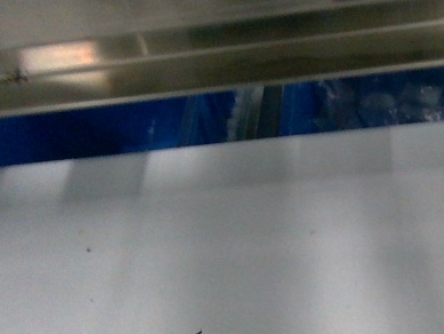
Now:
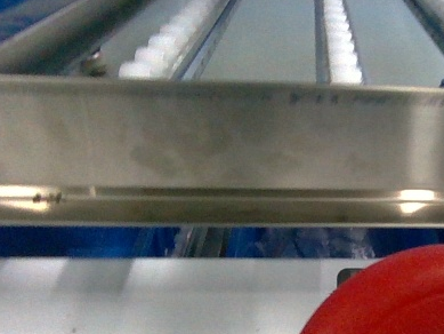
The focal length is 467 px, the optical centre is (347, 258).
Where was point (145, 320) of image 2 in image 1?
[169, 231]
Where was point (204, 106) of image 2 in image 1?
out of view
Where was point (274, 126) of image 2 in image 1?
out of view
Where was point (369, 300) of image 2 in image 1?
moved
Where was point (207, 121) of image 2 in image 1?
out of view
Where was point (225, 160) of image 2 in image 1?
out of view
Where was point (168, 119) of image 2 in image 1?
out of view
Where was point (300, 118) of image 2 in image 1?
out of view
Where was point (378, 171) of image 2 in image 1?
out of view
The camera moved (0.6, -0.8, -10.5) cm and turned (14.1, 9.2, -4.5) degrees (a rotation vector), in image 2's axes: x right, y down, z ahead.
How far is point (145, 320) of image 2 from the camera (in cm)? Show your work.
Same point in image 1: (169, 231)
Lens distortion: small
With the camera's turn undone = (169, 231) rotated by (-14.1, -9.2, 4.5) degrees = (72, 331)
Shift in x = 72 - 145 = -73 px
Pixels from centre = 72 - 347 = -275 px
Depth = (focal length · move right - pixels from centre · move ahead) / shift = (467 · 0.6 - (-275) · (-10.5)) / (-73) = (280.2 - 2887.5) / (-73) = -2607.3 / (-73) = 35.7 cm
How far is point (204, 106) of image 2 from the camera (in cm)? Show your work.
Same point in image 1: out of view, so can't triangulate
Estimated depth ≈ 24.9 cm
